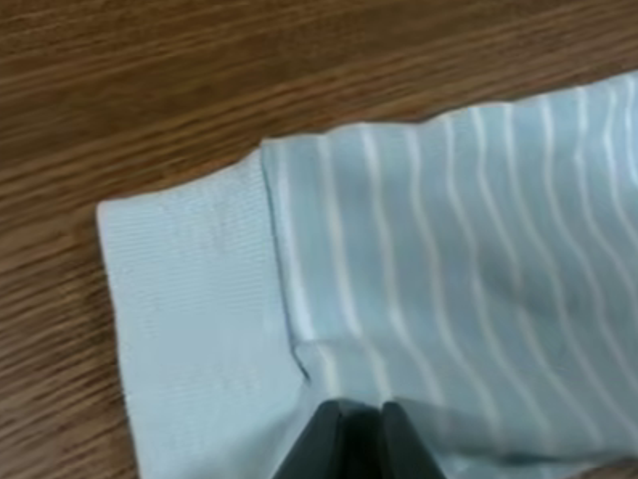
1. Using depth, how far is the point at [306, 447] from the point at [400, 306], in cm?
4.5
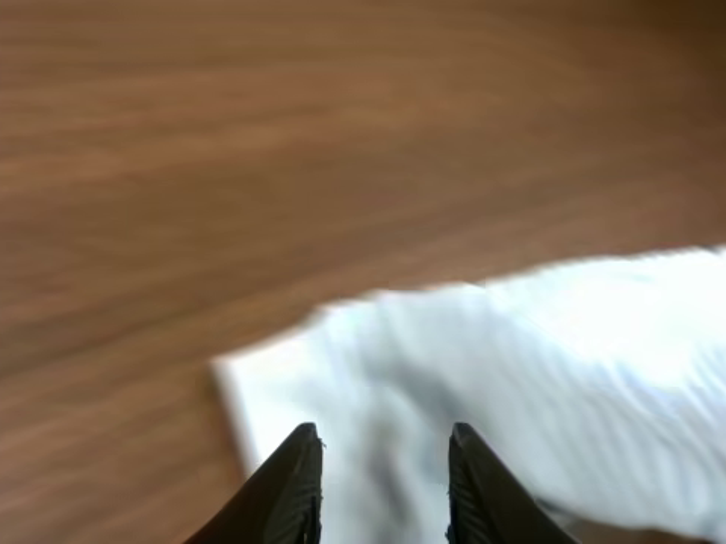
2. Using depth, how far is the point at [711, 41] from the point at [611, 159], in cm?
24.6
